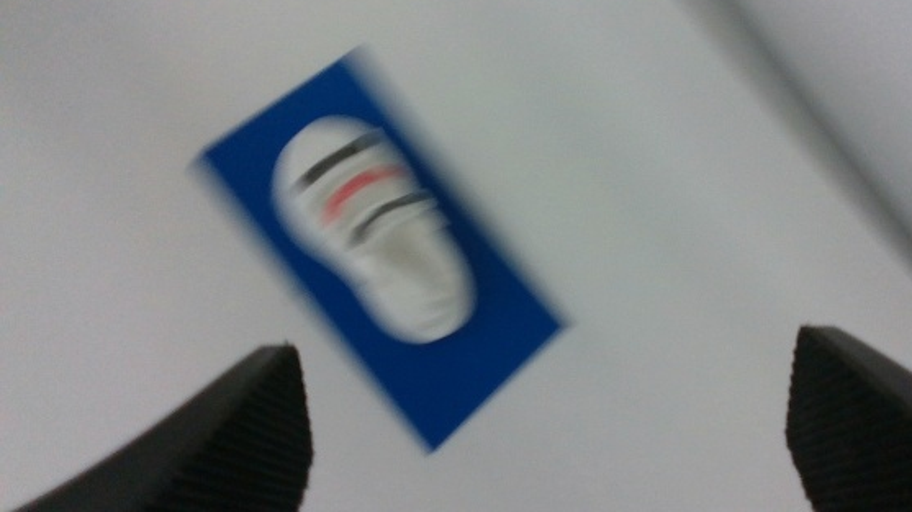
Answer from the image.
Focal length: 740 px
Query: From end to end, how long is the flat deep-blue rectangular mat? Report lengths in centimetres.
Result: 18.6 centimeters
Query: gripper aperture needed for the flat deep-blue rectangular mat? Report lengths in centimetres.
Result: 9.2 centimeters
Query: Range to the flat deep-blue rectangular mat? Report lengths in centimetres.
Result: 38.5 centimeters
